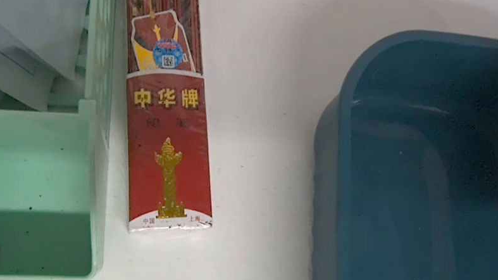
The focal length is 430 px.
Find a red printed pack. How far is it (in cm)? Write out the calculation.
Location: (166, 92)
Endpoints: (128, 68), (202, 66)
Size in the image = sqrt((202 - 128)^2 + (68 - 66)^2) = 74 px
Physical size: about 4.5 cm
Depth = focal length * physical size / size in the image = 430 * 4.5 / 74 = 26.1 cm
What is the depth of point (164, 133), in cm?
24.9
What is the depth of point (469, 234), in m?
0.278
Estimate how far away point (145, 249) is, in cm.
25.3
